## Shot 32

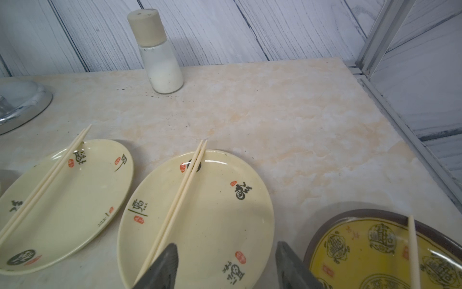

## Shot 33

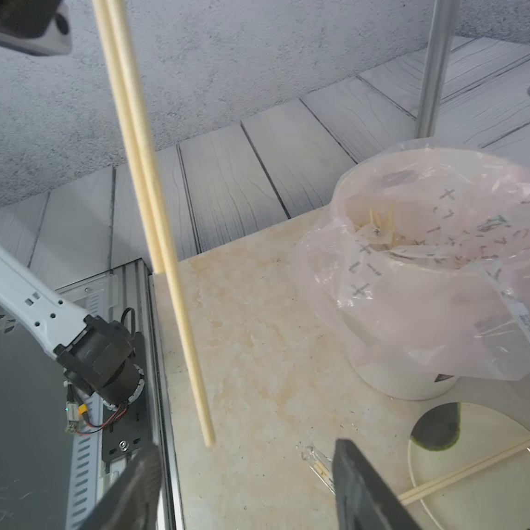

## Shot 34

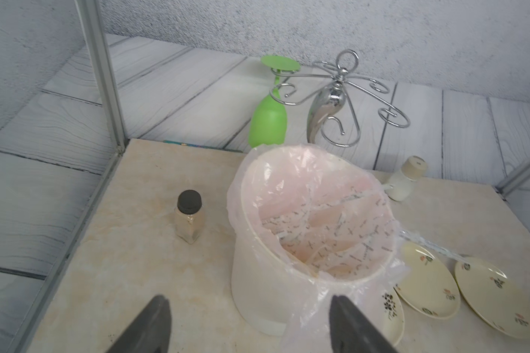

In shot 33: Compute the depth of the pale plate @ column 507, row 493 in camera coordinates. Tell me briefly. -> Roughly 32.5 cm from the viewpoint.
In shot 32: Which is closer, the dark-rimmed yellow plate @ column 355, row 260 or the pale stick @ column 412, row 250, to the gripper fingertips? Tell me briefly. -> That's the dark-rimmed yellow plate.
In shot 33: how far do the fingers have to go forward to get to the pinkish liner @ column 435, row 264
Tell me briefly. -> 16.6 cm ahead.
